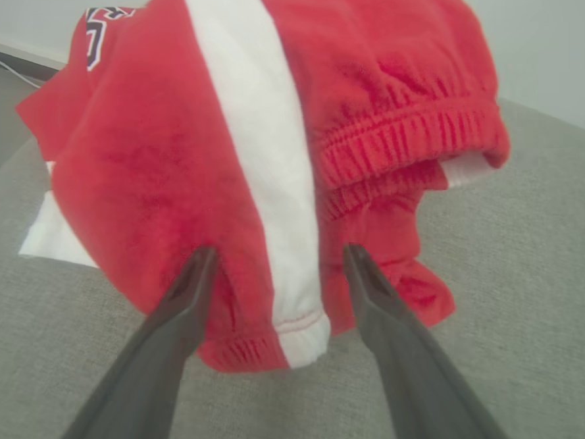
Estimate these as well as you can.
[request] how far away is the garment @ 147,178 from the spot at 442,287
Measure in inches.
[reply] around 5.0 in
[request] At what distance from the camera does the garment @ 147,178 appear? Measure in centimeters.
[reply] around 8.5 cm
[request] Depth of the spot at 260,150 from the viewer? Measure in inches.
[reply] around 3.1 in
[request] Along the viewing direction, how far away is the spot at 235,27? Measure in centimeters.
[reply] around 7.8 cm
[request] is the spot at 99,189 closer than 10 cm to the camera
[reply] yes
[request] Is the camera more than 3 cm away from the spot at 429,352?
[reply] yes
